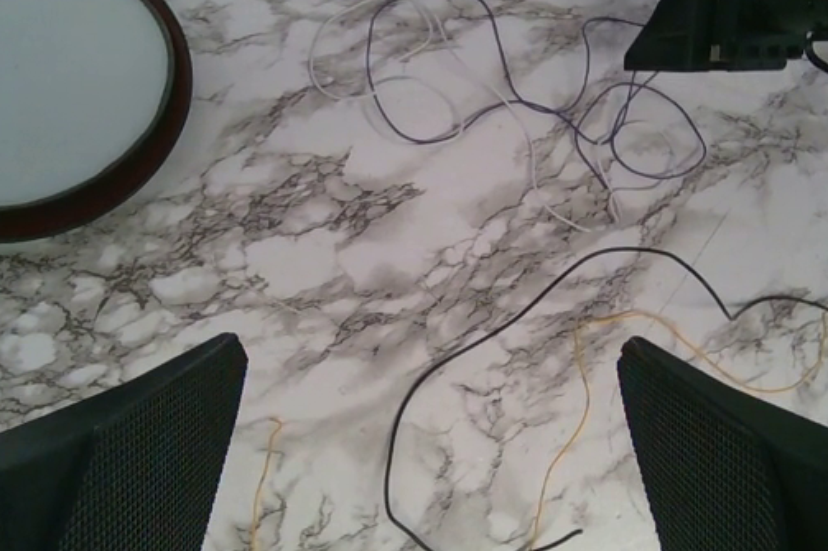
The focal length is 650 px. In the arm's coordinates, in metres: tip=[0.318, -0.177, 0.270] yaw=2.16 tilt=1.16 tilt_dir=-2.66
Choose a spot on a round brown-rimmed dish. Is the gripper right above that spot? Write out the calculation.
Round brown-rimmed dish: pixel (56, 214)
Going straight down, the gripper lands at: (330, 408)
Gap right in the image ≈ -0.162 m
Gap up in the image ≈ 0.106 m
Image right, in the arm's axes = (cos(yaw), sin(yaw)) = (cos(2.16), sin(2.16)) = (-0.556, 0.831)
Image up, in the arm's axes = (-sin(yaw), cos(yaw)) = (-0.831, -0.556)
Move = gap right × image right + gap up × image up = -0.162 × (-0.556, 0.831) + 0.106 × (-0.831, -0.556) = (0.002, -0.194) m
Target = tip + move = (0.318, -0.177) + (0.002, -0.194) = (0.320, -0.371) m
Distance to move = √(0.002² + (-0.194)²) = 0.194 m
Lined up (within 0.02 m)? 0.194 ≥ 0.02, so no
